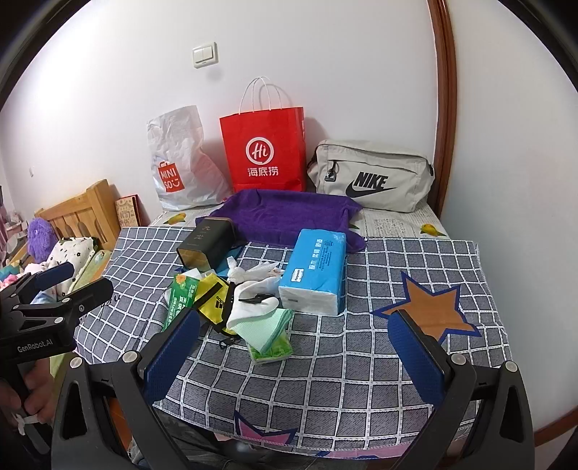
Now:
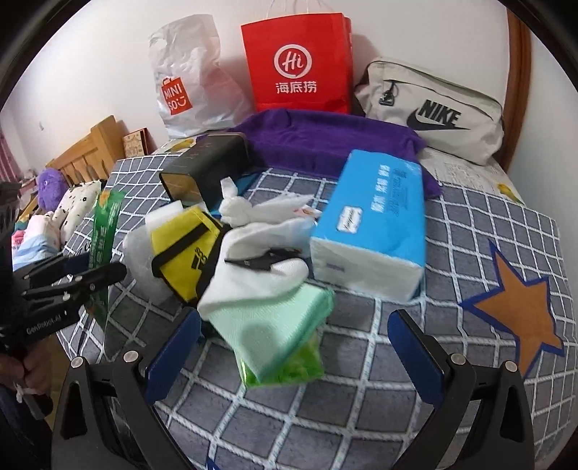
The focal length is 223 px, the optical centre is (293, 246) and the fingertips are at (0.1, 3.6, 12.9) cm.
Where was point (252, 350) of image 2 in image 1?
[255, 340]
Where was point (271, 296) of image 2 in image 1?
[262, 314]
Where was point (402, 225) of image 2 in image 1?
[324, 275]
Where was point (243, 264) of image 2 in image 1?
[247, 301]
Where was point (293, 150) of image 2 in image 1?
[264, 231]
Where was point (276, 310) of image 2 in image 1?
[265, 321]
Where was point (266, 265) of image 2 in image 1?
[258, 300]
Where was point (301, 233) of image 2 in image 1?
[274, 285]
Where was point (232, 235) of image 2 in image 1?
[239, 288]
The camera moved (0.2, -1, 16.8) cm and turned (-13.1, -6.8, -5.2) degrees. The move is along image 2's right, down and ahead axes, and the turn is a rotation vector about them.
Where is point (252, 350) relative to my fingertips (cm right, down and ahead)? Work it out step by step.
Match in image 1: (255, 340)
Lens distortion: small
Corrected for the turn = (255, 340) rotated by (13.1, 6.8, 5.2) degrees = (278, 281)
Disparity in y = 281 - 350 = -69 px
Pixels from centre = 281 - 246 = 35 px
Depth = (focal length · move down - pixels from centre · move ahead) / disparity = (223 · (-1) - 35 · 16.8) / (-69) = (-223 - 588) / (-69) = -811 / (-69) = 11.8 cm
Right of the camera ≈ -2.4 cm
Down from the camera ≈ 6.1 cm
From the fingertips = (right, down, depth) - fingertips = (-2.4, 6.1, 11.8) - (0.1, 3.6, 12.9) = (-2.5, 2.5, -1.1) cm
Would the fingertips close on that exact spot? no
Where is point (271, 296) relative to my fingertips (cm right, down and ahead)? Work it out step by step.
Match in image 1: (262, 314)
Lens distortion: too large to triangulate
Estimated depth ≈ 13.8 cm
Right of the camera = (x - centre x) · depth / focal length = (271 - 293) · 13.8 / 223 = -1.4 cm
Down from the camera = (y - centre y) · depth / focal length = (296 - 246) · 13.8 / 223 = 3.1 cm
From the fingertips = (right, down, depth) - fingertips = (-1.4, 3.1, 13.8) - (0.1, 3.6, 12.9) = (-1.5, -0.5, 0.9) cm
Would the fingertips close on that exact spot? maybe
